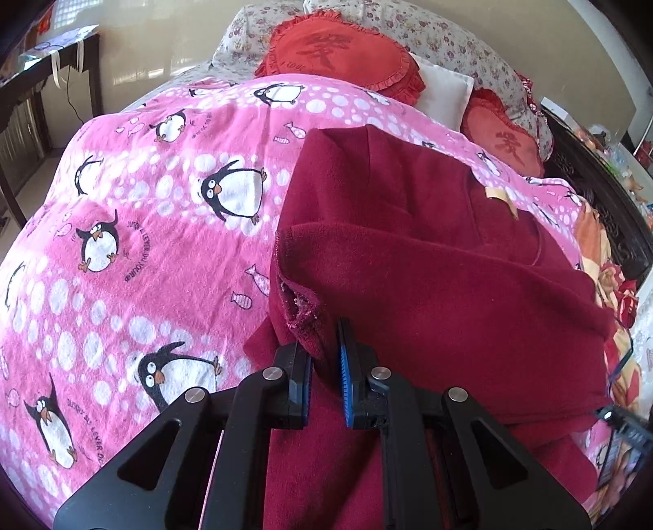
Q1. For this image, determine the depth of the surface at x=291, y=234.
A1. 0.126 m

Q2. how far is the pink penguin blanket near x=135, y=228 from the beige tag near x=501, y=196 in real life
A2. 0.330 m

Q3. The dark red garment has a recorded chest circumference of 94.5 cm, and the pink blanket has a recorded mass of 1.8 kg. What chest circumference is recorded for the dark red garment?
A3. The recorded chest circumference of the dark red garment is 94.5 cm.

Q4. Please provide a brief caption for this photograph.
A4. Gripper above a garment on a bed

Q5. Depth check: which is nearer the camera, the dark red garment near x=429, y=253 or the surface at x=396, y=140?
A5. the dark red garment near x=429, y=253

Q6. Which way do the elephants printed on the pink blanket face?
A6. The animals printed on the pink blanket are penguins, not elephants.

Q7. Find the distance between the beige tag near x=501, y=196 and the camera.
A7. 0.204 m

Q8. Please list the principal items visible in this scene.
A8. Penguin blanket, dark red garment, pillows, black gripper

